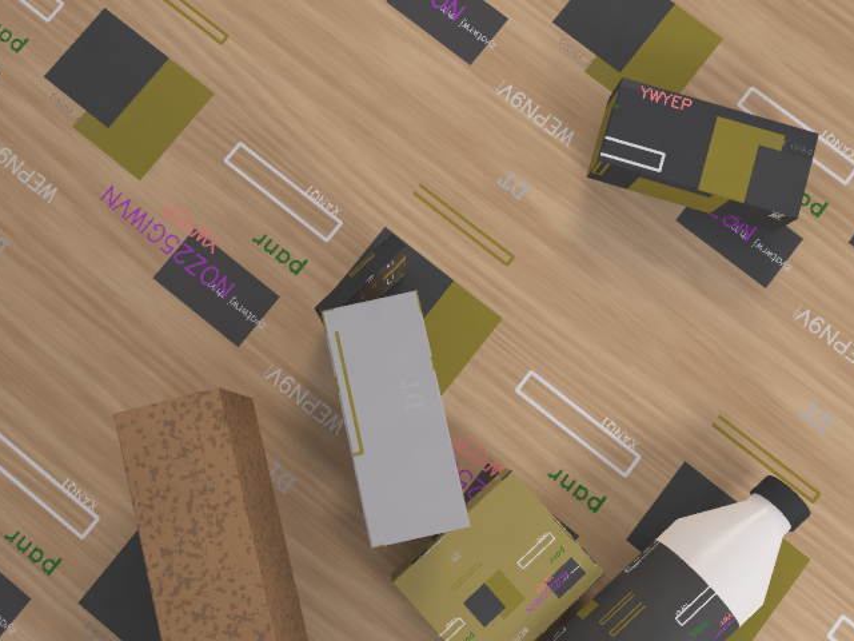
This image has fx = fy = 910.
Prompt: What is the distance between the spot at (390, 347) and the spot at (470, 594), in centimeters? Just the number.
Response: 17.9

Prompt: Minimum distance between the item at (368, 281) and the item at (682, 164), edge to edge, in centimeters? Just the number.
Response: 12.8

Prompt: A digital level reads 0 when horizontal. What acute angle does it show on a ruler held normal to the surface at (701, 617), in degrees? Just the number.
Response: 81

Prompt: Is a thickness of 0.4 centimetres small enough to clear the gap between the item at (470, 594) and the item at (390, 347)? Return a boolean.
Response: True

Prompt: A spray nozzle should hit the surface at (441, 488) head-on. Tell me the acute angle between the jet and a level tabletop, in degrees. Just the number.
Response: 90

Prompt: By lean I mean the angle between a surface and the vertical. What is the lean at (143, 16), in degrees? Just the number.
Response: 90

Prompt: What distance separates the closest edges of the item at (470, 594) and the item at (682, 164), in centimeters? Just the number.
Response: 18.6

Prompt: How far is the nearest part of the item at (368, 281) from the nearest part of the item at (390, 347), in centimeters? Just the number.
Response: 0.5

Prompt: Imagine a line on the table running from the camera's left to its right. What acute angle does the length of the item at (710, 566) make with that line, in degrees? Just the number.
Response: 42

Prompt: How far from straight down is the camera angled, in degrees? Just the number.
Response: 8

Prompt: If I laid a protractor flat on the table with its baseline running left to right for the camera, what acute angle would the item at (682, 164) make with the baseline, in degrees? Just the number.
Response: 17

